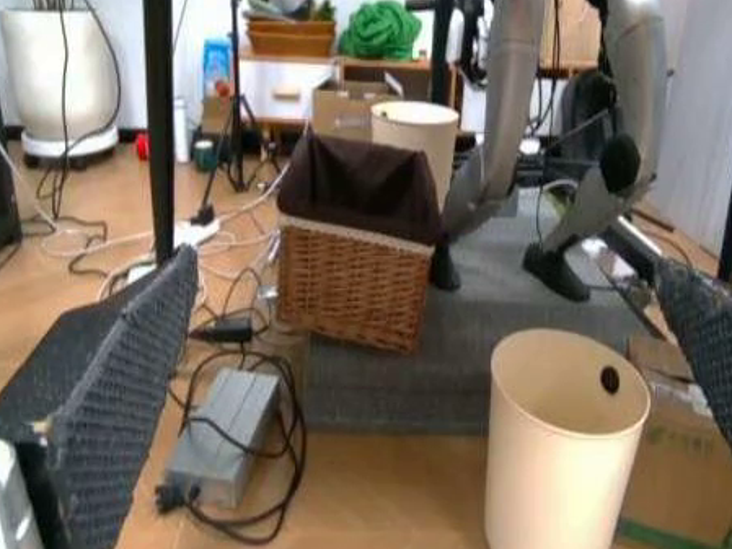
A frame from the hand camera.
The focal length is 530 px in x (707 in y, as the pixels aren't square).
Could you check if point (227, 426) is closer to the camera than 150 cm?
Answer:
Yes
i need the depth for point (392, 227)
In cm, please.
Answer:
101.2 cm
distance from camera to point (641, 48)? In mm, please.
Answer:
1054 mm
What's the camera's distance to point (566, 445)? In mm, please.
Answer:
690 mm
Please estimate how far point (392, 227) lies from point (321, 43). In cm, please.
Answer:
149.7 cm
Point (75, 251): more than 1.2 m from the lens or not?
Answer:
Yes
